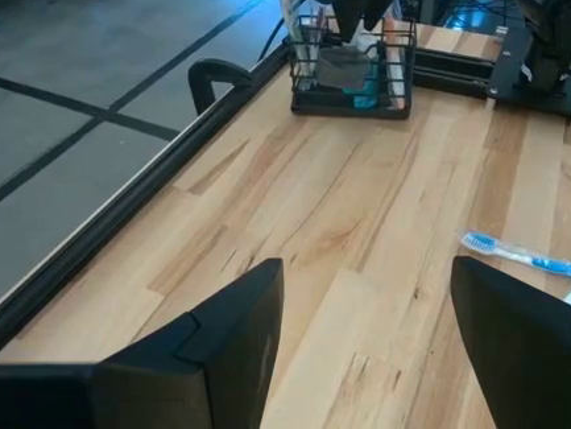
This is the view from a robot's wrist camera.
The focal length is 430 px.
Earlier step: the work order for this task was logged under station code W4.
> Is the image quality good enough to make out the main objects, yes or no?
Yes
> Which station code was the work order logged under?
Station code W4
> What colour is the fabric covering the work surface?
No fabric covers the work surface; it is bare wood with a visible grain.
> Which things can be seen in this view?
A blue and white toothbrush, a black wire basket with items in it, two dark gripper fingers, a wooden tabletop with black edging, and a grey floor with dark lines.
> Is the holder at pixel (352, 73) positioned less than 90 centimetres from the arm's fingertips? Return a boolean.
True
